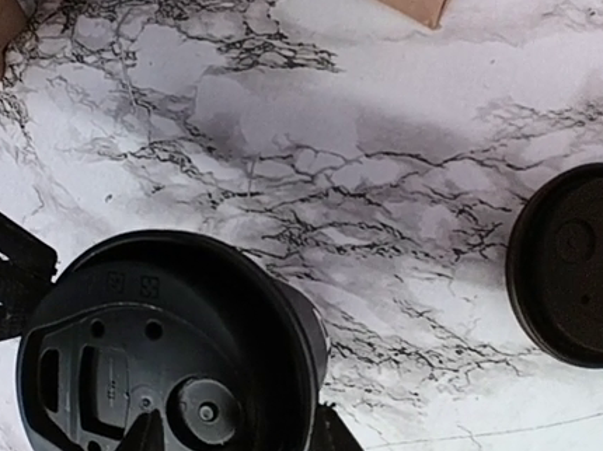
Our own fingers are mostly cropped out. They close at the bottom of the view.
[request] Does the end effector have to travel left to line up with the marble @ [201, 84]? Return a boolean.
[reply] True
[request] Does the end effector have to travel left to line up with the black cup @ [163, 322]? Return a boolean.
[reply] True
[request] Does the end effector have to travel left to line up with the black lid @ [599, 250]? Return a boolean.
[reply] False
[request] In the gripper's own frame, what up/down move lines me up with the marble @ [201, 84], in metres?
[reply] Up 0.024 m.
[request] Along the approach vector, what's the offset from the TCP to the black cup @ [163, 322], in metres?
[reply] About 0.025 m.
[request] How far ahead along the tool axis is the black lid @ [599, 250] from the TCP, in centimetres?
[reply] About 6.7 cm.
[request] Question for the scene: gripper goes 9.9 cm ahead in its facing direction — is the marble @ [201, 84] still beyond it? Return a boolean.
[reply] True
